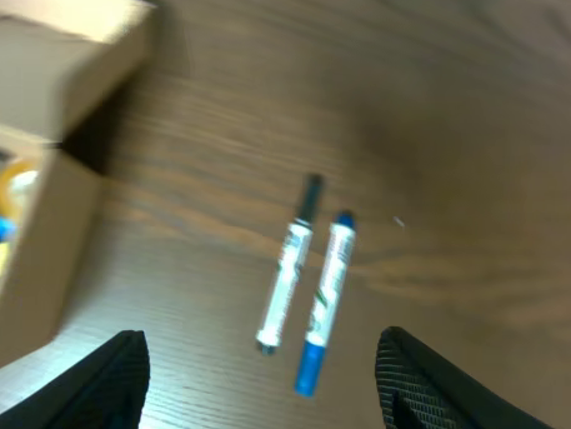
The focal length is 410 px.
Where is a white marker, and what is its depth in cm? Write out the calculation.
Location: (300, 230)
Edges: (264, 353), (317, 175)
Size in pixels = √((317 - 264)² + (353 - 175)²) = 186 px
True size ≈ 14.8 cm
Depth = focal length × true size / size in pixels = 410 × 14.8 / 186 = 32.6 cm
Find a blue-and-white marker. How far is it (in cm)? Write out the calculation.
Location: (341, 240)
Edges: (305, 395), (347, 211)
Size in pixels = √((347 - 305)² + (395 - 211)²) = 189 px
True size ≈ 14.8 cm
Depth = focal length × true size / size in pixels = 410 × 14.8 / 189 = 32.1 cm
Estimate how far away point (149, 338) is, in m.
0.31
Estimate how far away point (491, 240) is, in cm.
33.9
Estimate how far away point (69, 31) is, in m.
0.32
